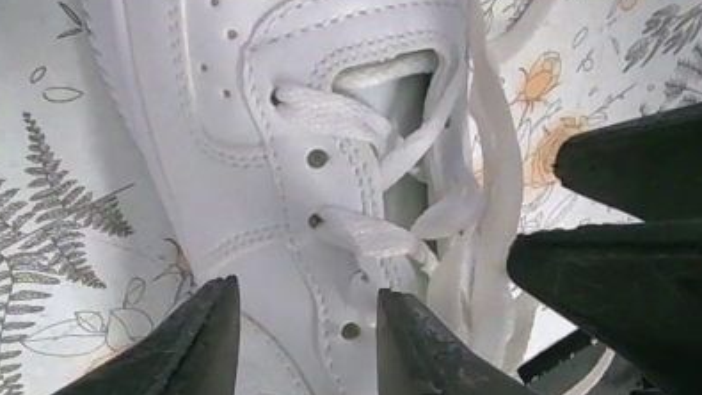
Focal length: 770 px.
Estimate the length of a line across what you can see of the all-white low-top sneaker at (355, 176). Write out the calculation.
Actual size: about 8.4 cm
Edges: (169, 214), (515, 145)
Size in the image = sqrt((515 - 169)^2 + (214 - 145)^2) = 353 px
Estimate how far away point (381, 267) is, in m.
0.155
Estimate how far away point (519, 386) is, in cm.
9.4
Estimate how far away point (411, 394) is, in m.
0.098
